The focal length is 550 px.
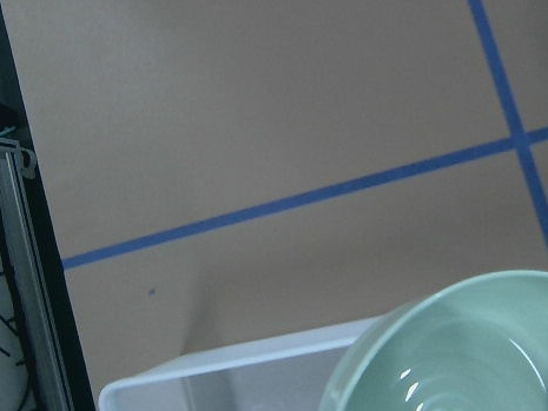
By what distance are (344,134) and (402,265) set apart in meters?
0.11

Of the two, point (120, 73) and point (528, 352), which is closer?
point (528, 352)

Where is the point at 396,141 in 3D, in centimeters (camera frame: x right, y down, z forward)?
(9.5, -5.0, 42.4)

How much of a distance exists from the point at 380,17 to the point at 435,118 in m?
0.09

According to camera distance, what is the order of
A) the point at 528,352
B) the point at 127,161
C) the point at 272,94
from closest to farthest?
the point at 528,352
the point at 272,94
the point at 127,161

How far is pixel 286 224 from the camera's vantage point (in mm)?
445

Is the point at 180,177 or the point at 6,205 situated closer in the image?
the point at 180,177

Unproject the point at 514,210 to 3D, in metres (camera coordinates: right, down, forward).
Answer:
(0.178, 0.003, 0.403)

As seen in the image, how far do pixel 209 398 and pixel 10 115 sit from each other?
4.146 ft

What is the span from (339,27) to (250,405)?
0.31 metres

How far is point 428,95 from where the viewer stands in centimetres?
41.8

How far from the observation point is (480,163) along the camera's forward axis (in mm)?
409

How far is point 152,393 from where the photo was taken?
47.0cm

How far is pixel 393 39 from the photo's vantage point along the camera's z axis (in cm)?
42.5

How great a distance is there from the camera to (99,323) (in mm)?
485

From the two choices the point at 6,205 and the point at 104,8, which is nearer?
the point at 104,8

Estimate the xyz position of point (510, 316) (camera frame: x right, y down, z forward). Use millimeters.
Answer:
(93, 44, 216)

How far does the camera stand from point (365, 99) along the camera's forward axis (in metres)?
0.43

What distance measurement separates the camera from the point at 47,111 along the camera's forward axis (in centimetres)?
49.9

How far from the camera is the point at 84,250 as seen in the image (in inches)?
19.25

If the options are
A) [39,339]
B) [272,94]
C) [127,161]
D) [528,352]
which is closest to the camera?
[528,352]

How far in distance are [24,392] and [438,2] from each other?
4.307 feet

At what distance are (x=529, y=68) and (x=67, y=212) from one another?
39.9 cm
